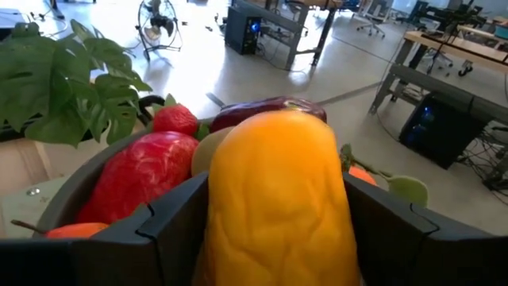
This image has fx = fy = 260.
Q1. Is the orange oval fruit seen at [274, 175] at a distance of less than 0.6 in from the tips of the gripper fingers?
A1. no

